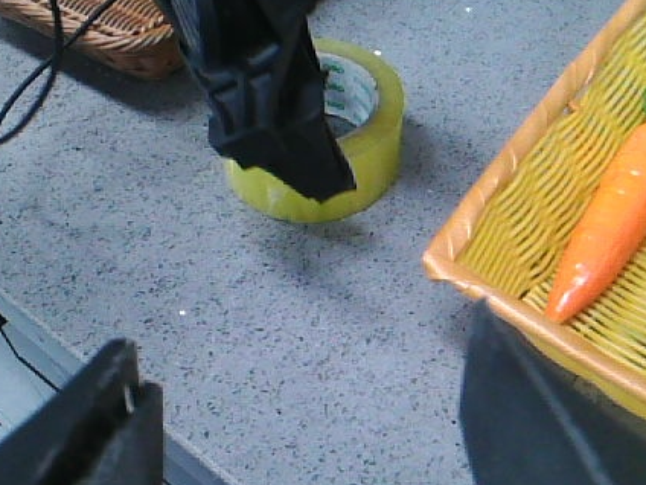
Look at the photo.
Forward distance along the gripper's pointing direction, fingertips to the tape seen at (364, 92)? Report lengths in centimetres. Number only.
34.4
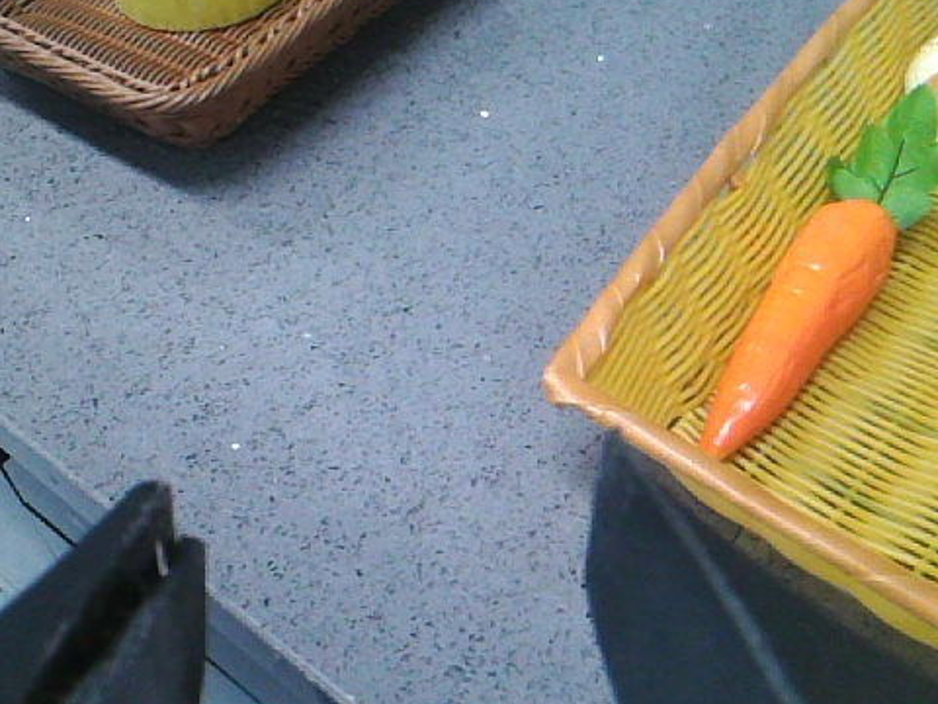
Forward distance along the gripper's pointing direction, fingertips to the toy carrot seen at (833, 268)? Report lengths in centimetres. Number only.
26.9
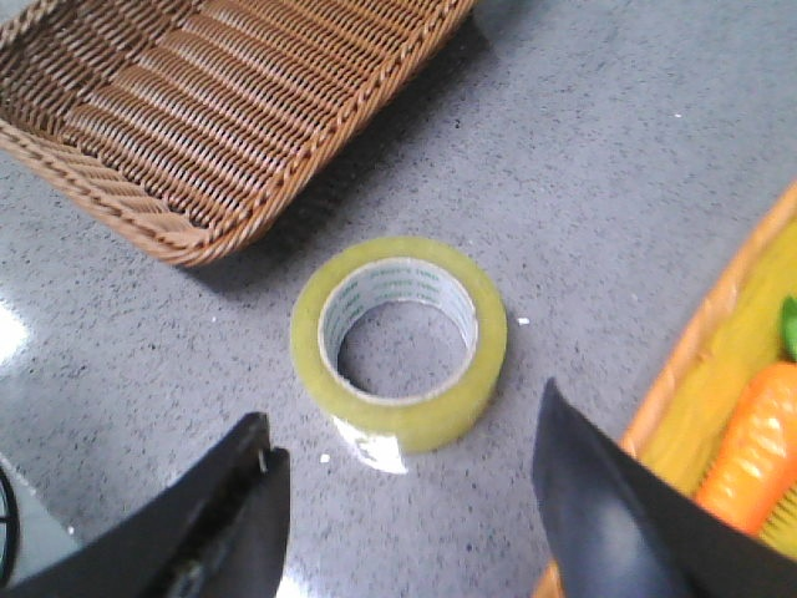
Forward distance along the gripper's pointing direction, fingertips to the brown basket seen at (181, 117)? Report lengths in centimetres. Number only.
34.5
